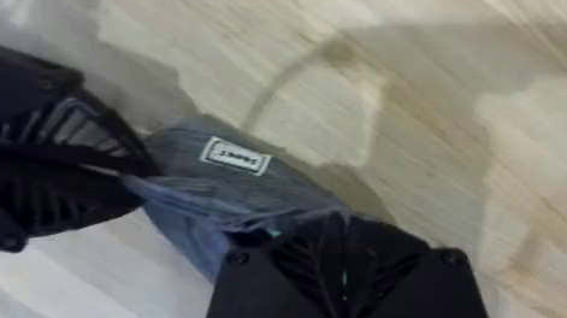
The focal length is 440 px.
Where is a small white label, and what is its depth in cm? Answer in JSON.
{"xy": [225, 153], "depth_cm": 25.9}
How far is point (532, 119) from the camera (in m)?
0.282
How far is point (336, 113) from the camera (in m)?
0.289
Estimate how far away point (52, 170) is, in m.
0.213
